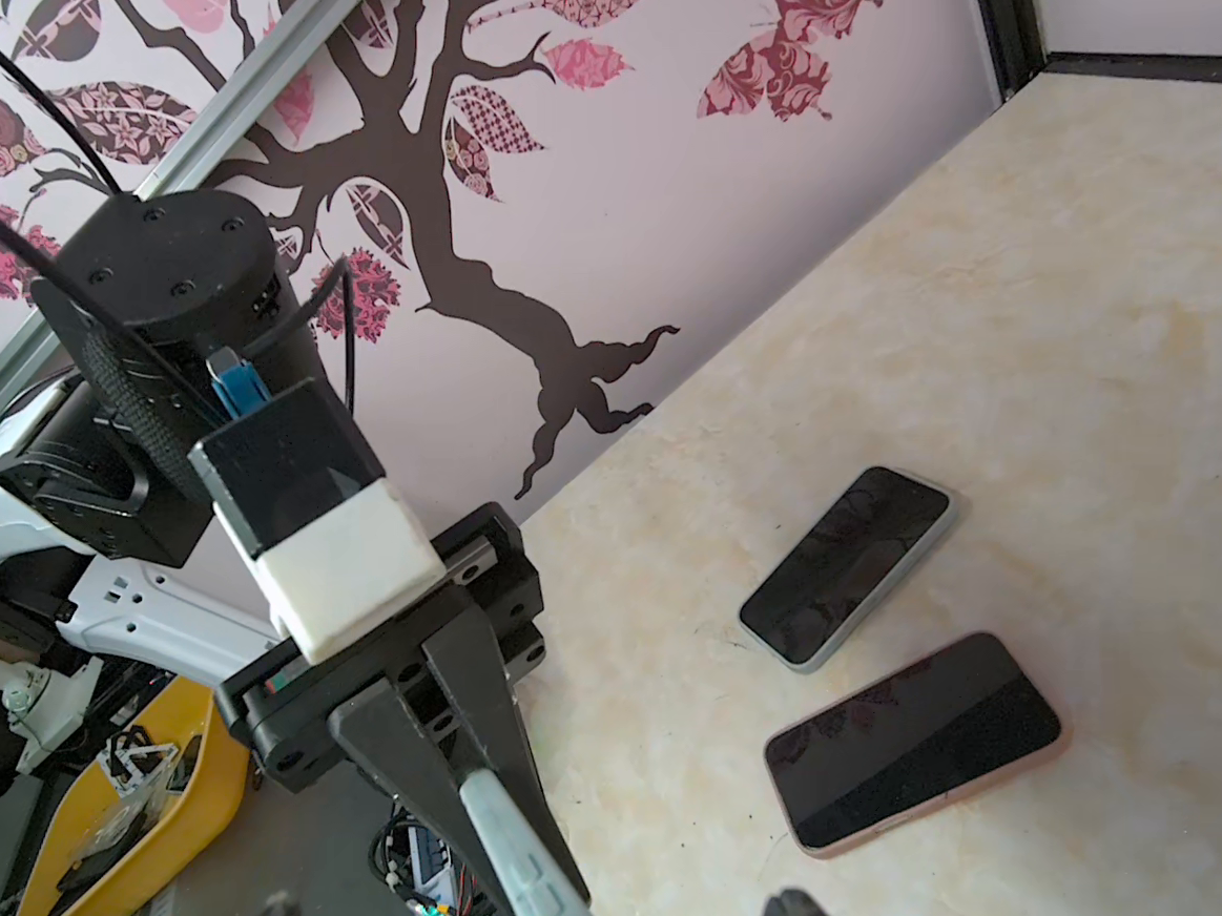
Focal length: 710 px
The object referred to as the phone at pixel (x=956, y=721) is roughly 146 millimetres long.
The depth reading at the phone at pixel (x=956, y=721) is 384 millimetres.
